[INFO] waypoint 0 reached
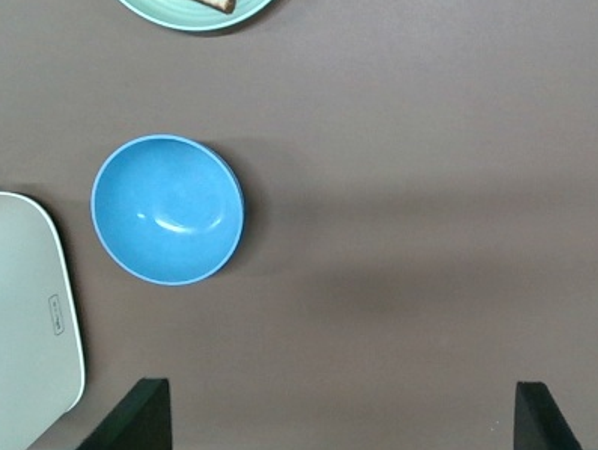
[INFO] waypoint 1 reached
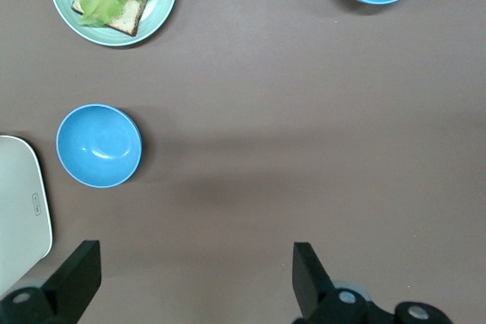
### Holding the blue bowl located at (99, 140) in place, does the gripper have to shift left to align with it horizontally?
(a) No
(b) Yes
b

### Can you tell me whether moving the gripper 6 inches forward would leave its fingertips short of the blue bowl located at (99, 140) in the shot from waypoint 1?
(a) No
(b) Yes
b

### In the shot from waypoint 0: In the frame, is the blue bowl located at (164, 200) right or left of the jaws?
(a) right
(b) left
b

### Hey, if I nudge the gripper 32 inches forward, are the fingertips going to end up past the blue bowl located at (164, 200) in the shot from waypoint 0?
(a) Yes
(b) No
a

